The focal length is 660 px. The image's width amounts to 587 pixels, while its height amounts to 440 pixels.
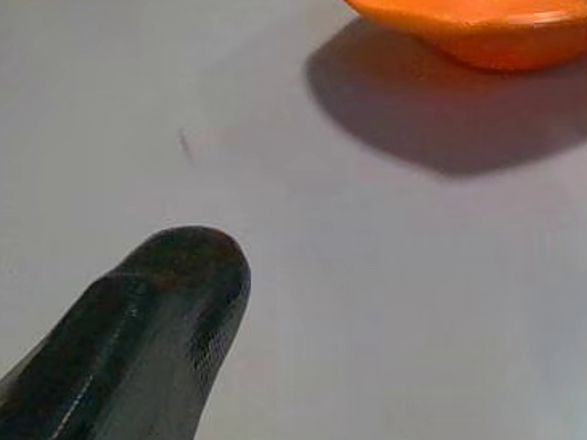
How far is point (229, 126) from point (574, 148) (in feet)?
0.570

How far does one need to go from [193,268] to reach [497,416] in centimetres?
13.5

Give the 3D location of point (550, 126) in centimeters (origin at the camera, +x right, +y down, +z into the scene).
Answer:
(11.1, -4.0, 27.0)

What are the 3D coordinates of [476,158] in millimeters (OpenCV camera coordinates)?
(78, -26, 271)

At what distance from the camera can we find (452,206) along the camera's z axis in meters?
0.255

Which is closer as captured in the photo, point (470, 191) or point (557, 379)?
point (557, 379)

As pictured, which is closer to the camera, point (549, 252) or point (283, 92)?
point (549, 252)

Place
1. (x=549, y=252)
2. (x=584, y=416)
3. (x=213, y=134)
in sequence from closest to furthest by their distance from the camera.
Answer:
(x=584, y=416), (x=549, y=252), (x=213, y=134)

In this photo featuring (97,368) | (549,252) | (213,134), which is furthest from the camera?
(213,134)

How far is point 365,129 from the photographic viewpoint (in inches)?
12.17

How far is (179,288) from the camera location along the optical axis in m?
0.080

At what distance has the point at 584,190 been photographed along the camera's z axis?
239 mm

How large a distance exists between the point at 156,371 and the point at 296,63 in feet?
1.037

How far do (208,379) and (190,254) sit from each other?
19 mm

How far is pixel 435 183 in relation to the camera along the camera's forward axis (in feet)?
0.878

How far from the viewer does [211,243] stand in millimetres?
93

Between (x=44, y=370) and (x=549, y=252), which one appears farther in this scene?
(x=549, y=252)

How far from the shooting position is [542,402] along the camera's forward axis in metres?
0.185

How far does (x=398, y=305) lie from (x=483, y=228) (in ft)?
0.150

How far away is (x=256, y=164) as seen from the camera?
12.43 inches

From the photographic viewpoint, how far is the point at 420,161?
0.920 feet

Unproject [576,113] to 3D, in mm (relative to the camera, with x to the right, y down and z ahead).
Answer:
(123, -46, 271)

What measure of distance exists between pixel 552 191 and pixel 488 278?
1.93 inches
